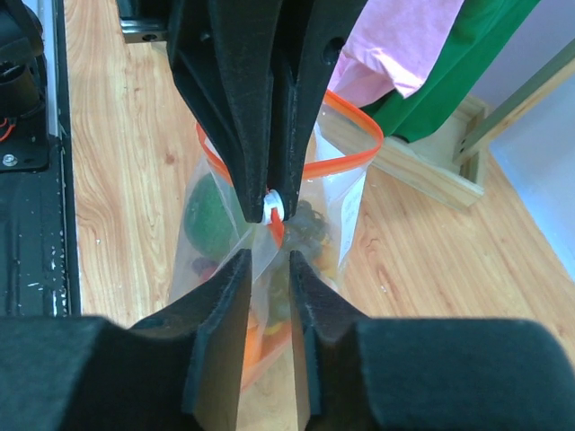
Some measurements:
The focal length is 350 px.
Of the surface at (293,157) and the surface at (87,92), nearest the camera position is the surface at (293,157).
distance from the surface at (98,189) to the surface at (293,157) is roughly thirty-six centimetres
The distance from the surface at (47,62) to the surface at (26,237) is twenty-seven centimetres.
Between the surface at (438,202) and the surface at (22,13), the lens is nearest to the surface at (22,13).
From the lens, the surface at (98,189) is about forty-two centimetres away.
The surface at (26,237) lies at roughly thirty-seven centimetres from the camera.
